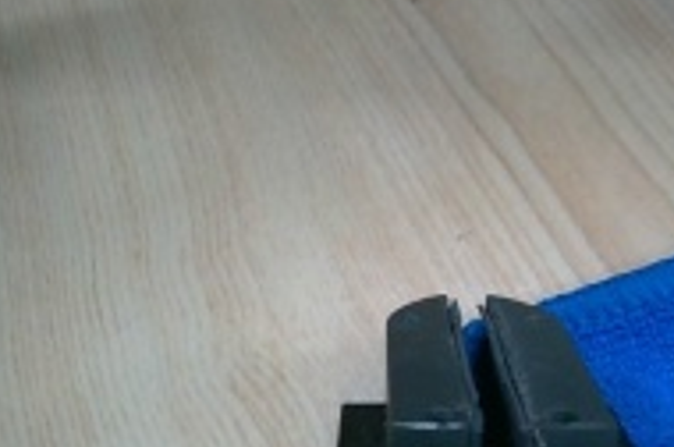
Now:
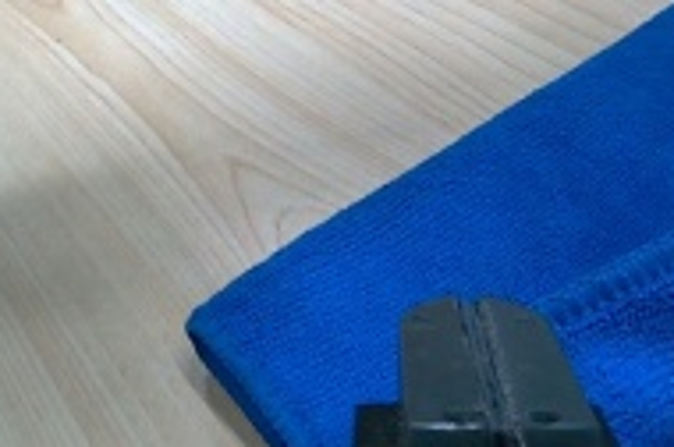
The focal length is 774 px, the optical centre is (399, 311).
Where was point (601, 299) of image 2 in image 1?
moved
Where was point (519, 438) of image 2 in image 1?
on the gripper
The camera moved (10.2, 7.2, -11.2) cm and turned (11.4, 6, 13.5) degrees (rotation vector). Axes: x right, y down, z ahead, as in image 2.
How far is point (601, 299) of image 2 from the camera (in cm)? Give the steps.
Same point in image 1: it moved, so can't triangulate
Depth ≈ 15.7 cm
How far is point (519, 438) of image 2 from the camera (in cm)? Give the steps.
Same point in image 1: it moves with the camera, so can't triangulate
Depth ≈ 7.8 cm
